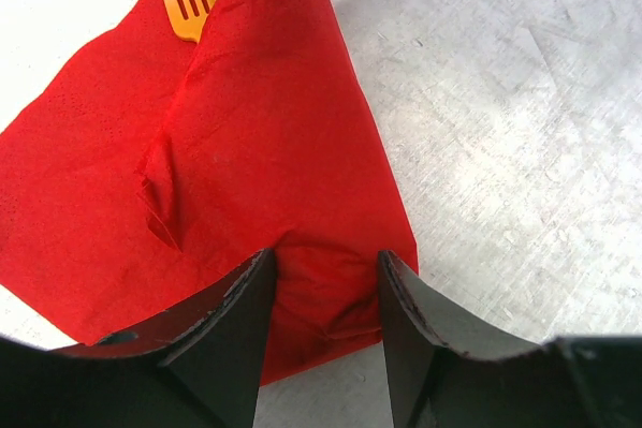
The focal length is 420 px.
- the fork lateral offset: 6 cm left
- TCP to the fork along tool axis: 9 cm
